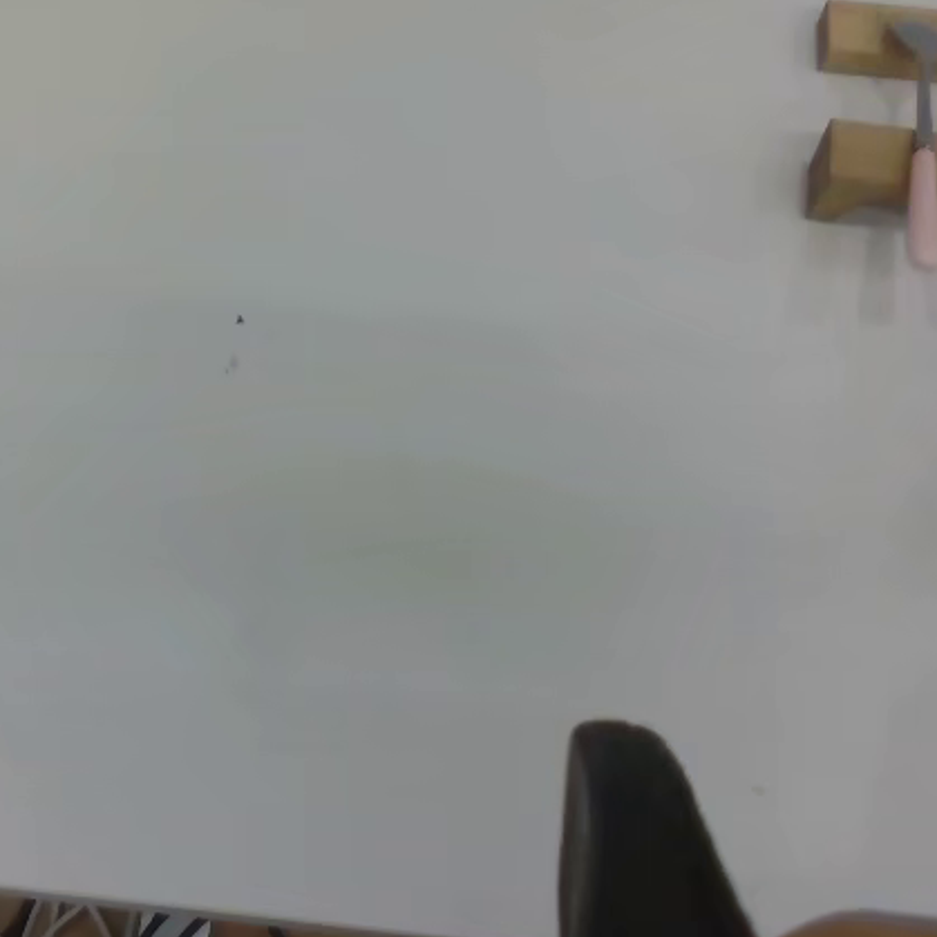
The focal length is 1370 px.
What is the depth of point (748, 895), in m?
0.451
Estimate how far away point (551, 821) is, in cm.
46.3
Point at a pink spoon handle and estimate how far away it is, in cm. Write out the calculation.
Position in the image: (922, 229)
Endpoints: (926, 148), (926, 267)
Apparent span = 267 - 148 = 119 px
Physical span ~ 4.8 cm
Distance from the camera = focal length * physical span / apparent span = 1370 * 4.8 / 119 = 55.3 cm
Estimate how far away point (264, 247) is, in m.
0.571
